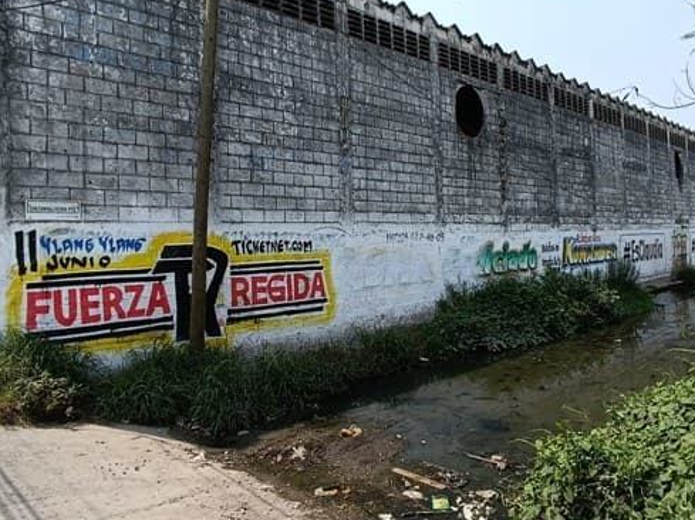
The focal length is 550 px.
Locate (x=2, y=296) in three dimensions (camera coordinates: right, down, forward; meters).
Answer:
(-3.47, 0.36, 5.64)

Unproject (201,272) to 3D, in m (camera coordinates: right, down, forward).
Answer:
(-1.66, 0.13, 6.27)

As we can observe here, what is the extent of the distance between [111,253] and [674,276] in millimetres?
19685

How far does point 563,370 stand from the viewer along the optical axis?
8.27m

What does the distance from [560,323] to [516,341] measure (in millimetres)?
1494

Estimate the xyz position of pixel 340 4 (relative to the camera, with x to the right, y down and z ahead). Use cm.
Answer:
(-11, -424, 895)

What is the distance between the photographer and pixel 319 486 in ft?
14.5

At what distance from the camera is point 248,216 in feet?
25.0

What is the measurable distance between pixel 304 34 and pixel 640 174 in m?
14.4

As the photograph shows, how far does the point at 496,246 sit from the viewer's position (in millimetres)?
12110

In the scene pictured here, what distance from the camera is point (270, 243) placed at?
787cm

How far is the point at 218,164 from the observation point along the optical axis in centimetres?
732

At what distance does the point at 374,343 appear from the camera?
857cm

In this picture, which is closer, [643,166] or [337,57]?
[337,57]

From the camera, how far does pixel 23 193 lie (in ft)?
18.9

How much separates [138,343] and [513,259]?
8829 mm

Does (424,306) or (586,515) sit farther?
(424,306)

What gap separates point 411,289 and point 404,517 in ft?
20.9

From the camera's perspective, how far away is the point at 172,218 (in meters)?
6.88

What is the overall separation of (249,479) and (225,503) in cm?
58

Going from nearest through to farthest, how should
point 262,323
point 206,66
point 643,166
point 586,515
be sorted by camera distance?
point 586,515, point 206,66, point 262,323, point 643,166

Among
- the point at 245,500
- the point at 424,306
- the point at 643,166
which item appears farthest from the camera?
the point at 643,166

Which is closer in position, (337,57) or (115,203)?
(115,203)
